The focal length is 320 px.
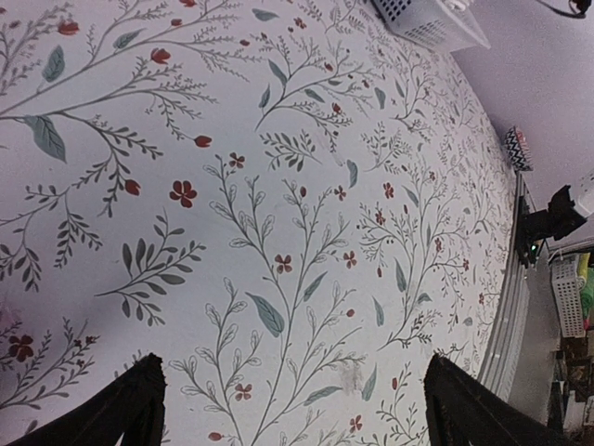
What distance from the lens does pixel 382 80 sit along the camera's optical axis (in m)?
0.358

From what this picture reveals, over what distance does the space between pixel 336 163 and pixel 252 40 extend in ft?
0.436

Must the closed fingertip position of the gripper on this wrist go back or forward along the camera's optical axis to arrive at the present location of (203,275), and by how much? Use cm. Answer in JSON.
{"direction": "forward", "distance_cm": 8.2}

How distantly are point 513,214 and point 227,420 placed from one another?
2.164 ft

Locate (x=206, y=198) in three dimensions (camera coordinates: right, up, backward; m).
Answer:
(-0.054, 0.012, -0.189)

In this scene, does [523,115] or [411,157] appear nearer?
[411,157]

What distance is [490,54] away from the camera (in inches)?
23.05

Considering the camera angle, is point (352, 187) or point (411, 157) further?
point (411, 157)

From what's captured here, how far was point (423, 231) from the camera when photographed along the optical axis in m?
0.318

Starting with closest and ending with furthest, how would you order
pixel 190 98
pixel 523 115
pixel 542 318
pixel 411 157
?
pixel 190 98 → pixel 411 157 → pixel 542 318 → pixel 523 115

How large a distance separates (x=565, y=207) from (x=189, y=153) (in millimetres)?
660

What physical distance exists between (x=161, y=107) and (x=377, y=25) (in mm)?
377

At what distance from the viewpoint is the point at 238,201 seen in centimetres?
20.1

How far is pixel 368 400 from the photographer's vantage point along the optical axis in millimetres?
220

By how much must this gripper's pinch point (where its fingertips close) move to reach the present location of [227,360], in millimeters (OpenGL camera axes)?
(-39, -31, -76)

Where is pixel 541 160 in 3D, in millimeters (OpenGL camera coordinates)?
(646, 151, -644)

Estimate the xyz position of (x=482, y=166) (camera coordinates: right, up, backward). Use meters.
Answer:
(0.338, 0.092, -0.496)

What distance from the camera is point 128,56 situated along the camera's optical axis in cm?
17.7

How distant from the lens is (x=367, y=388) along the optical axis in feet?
0.728

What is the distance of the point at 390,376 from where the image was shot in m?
0.239

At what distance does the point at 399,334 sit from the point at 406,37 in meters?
0.453

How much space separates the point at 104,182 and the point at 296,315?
14.5 centimetres

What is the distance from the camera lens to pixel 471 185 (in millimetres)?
439

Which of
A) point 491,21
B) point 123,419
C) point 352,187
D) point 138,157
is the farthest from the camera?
point 491,21

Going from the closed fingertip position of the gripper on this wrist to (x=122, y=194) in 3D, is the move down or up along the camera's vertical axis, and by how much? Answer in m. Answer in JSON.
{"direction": "up", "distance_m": 0.065}

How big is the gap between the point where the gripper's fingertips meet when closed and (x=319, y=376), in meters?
0.123

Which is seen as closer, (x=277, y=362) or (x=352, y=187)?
(x=277, y=362)
